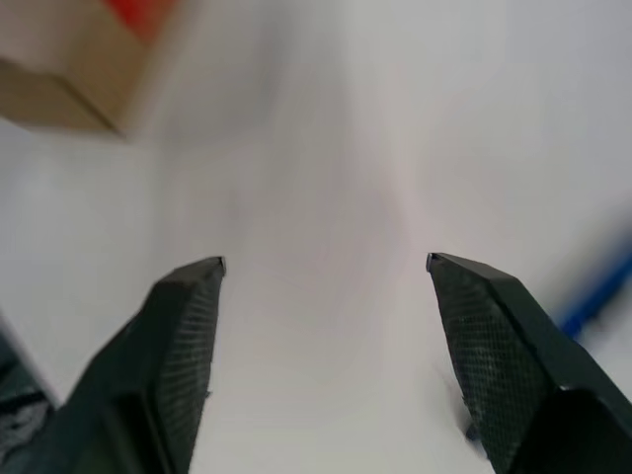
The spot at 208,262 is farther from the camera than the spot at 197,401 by 2.4 cm.
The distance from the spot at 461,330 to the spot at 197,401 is 5.7 cm.
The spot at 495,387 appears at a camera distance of 6.8 cm.
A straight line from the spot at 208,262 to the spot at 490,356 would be 6.8 cm long.
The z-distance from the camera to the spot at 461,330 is 8.3 cm.
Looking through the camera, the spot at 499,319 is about 6.7 cm away.
